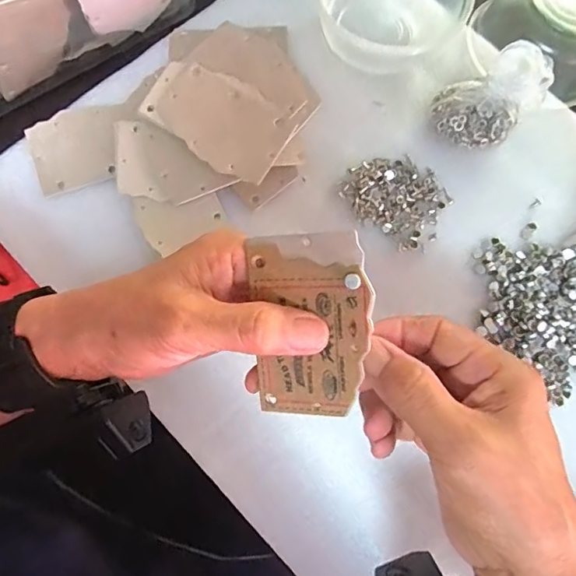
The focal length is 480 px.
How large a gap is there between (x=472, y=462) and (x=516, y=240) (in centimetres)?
20.1

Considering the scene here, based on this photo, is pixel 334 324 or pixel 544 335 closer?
pixel 334 324

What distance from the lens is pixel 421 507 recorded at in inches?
11.50

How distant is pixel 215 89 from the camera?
1.067 feet

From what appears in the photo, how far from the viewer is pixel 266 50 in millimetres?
347

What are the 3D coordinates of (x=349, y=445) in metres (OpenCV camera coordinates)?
(0.038, 0.097, 0.294)

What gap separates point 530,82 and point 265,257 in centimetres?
23.4

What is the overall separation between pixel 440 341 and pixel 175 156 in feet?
0.696

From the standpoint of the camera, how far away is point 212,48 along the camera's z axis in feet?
1.115

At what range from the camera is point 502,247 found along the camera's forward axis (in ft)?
1.092

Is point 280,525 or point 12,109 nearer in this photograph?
point 280,525

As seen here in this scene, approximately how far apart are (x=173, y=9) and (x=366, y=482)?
0.379 metres

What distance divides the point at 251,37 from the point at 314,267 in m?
0.224

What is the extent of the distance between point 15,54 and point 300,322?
28.0 cm

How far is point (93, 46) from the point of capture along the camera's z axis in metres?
0.369

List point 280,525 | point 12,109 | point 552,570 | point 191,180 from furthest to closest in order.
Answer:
1. point 12,109
2. point 191,180
3. point 280,525
4. point 552,570

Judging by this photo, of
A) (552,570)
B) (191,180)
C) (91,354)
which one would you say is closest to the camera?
(552,570)

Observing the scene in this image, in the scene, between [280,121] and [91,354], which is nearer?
[91,354]

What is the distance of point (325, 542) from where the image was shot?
0.285 meters

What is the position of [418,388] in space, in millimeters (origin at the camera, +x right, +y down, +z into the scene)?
(54, 42, 200)

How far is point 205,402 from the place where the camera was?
304mm

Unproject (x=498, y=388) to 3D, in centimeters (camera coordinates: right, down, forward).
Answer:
(9.1, 4.3, 20.8)

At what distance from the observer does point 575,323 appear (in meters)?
0.316
